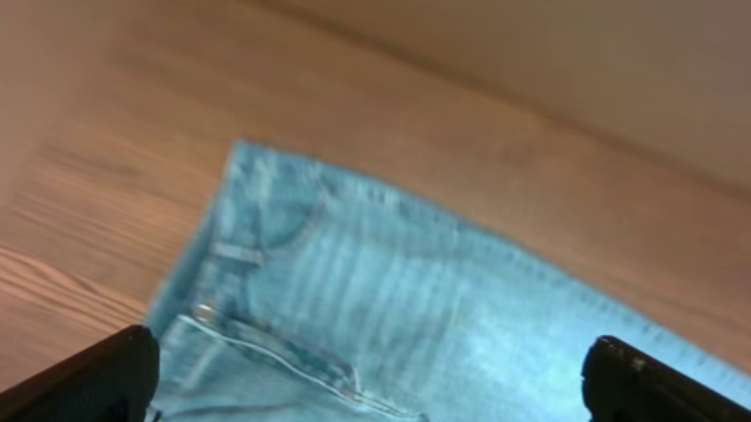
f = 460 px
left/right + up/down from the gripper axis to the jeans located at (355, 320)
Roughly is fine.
left by 2cm and down by 25cm
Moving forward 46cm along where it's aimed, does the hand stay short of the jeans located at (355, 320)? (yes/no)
no
